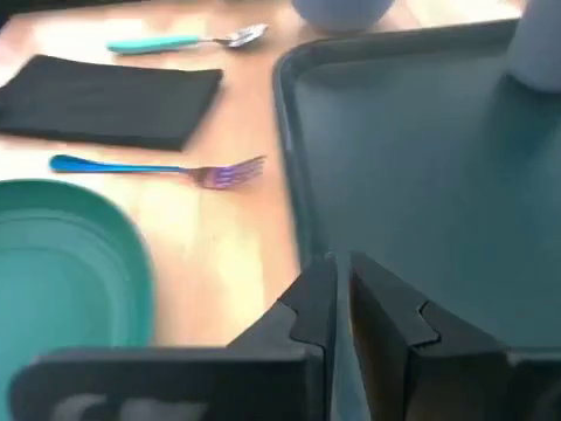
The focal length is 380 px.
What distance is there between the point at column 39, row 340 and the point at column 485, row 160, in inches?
13.8 inches
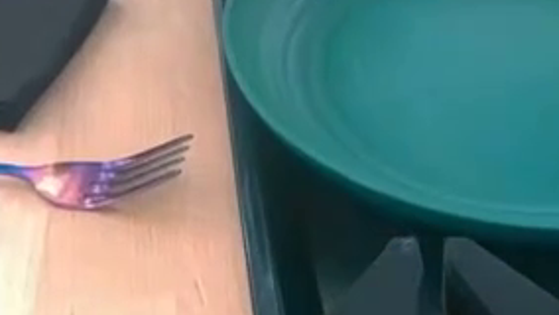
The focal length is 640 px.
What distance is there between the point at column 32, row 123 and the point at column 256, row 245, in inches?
5.3 inches
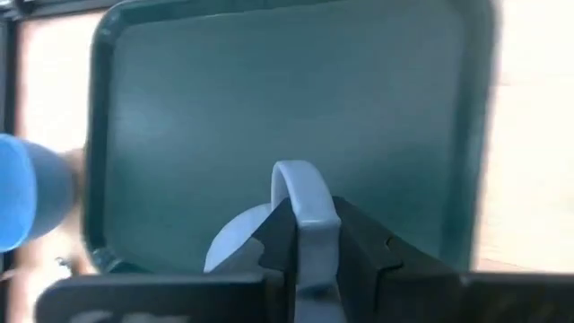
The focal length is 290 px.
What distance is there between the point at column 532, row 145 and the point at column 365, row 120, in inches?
4.9 inches
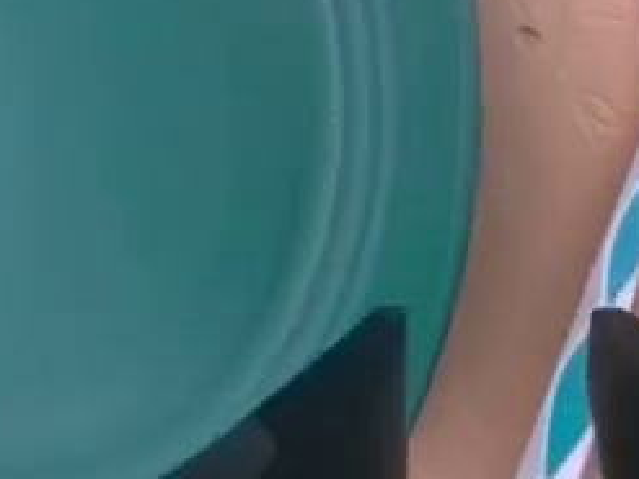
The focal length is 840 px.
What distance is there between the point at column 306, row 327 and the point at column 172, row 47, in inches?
2.4 inches
